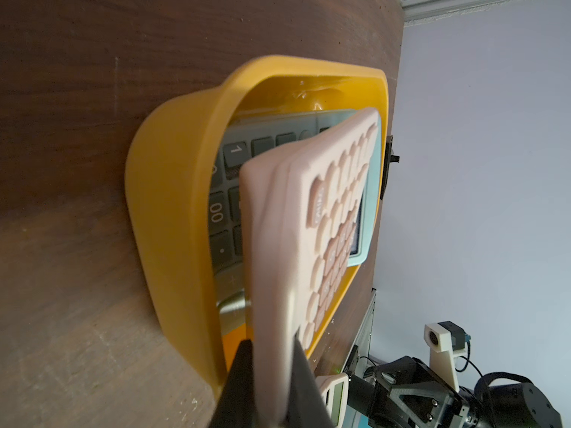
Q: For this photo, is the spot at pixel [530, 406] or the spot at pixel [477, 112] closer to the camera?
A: The spot at pixel [530, 406].
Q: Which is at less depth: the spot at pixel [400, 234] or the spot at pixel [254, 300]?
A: The spot at pixel [254, 300].
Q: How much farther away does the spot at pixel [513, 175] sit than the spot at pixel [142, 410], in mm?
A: About 455 millimeters.
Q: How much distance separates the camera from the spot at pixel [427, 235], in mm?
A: About 717 millimeters.
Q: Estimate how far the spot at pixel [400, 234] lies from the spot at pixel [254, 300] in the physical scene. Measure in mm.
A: About 760 millimeters.
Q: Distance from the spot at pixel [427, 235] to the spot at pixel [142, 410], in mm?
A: About 738 millimeters.
